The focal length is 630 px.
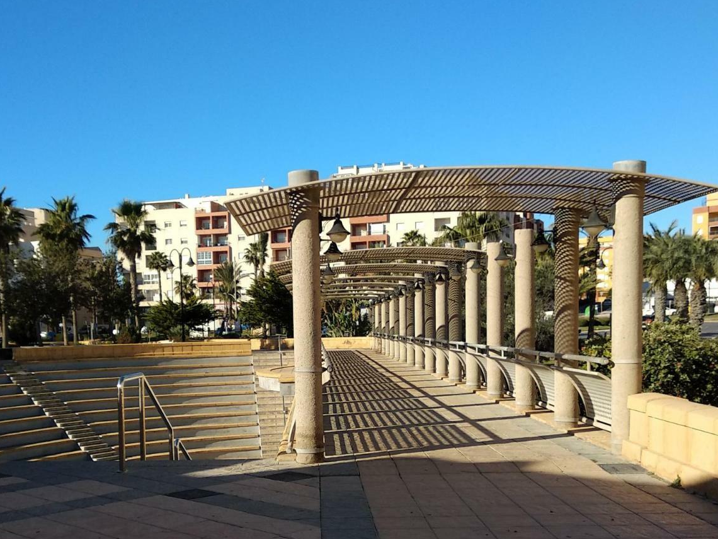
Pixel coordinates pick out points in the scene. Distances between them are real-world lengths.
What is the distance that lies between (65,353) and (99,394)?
2.76 metres

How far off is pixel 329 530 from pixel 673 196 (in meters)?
6.89

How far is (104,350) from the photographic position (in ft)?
73.0

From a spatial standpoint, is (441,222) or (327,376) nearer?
(327,376)

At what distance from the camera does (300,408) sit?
7948 mm

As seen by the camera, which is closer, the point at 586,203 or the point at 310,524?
the point at 310,524

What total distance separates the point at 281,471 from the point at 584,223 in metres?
5.45

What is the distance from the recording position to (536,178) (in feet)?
29.1

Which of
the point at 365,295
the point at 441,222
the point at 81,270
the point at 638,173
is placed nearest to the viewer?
the point at 638,173

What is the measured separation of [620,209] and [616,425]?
2756 millimetres

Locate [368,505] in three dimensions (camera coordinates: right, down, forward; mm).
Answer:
(87, 2230, 5928)

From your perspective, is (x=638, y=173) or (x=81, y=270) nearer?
(x=638, y=173)

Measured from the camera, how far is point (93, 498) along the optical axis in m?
6.43

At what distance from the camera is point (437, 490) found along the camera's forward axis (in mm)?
6476

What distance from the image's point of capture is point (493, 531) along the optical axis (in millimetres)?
5133

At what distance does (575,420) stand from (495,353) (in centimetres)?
424

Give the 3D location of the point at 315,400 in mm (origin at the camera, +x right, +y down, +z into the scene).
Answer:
(-549, 1668, 8001)

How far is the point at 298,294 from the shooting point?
804 cm

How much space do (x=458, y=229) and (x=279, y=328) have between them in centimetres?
1736

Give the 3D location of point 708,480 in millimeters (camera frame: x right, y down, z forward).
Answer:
(3298, 1992, 5899)

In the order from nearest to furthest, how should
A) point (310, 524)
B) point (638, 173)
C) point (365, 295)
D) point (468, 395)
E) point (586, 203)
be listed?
point (310, 524), point (638, 173), point (586, 203), point (468, 395), point (365, 295)

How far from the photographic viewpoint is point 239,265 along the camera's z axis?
78703 millimetres

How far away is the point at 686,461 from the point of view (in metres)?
6.34
